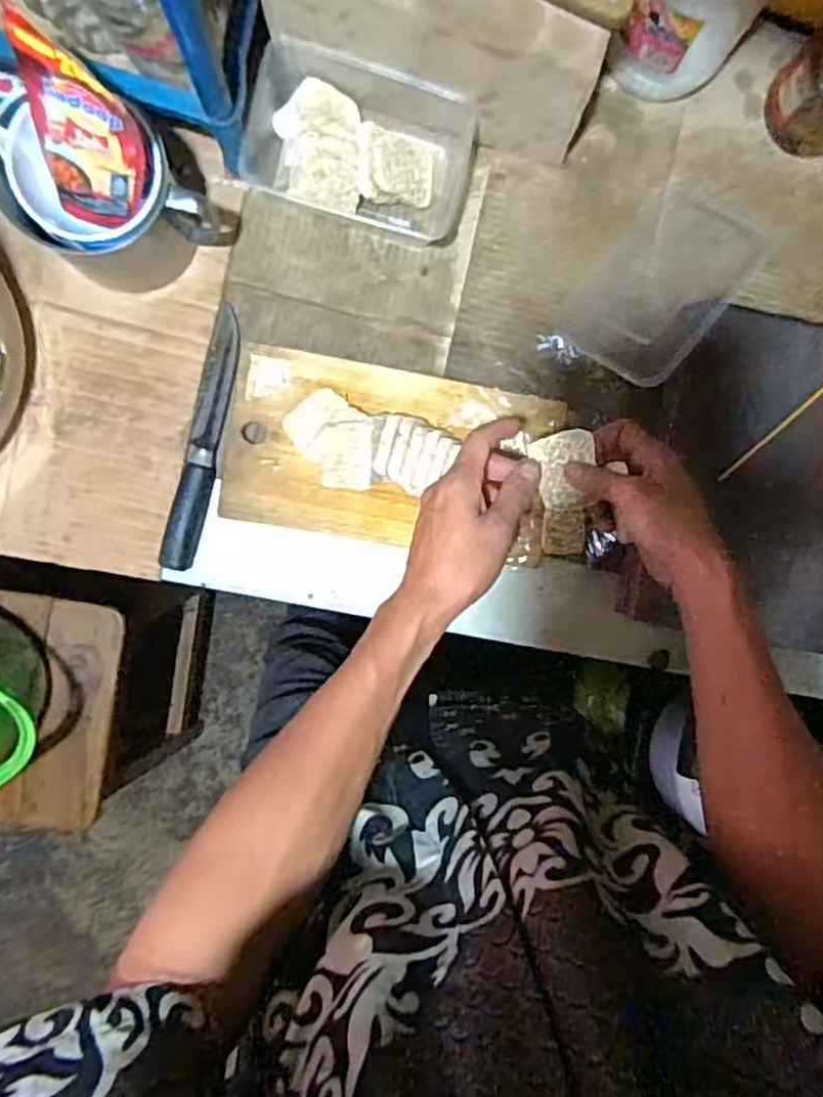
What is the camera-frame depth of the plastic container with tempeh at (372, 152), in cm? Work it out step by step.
Edge pixels: (251, 104), (471, 176)
True size across the view ~ 19.7 cm
Size in the image = sqrt((471 - 251)**2 + (176 - 104)**2) = 231 px
Focal length ~ 700 px
Distance from the camera = focal length * true size / size in the image = 700 * 19.7 / 231 = 59.7 cm
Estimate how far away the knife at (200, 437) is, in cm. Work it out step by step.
Edge pixels: (235, 314), (173, 572)
True size across the view ~ 23.0 cm
Size in the image = sqrt((235 - 173)**2 + (572 - 314)**2) = 265 px
Distance from the camera = focal length * true size / size in the image = 700 * 23.0 / 265 = 60.8 cm
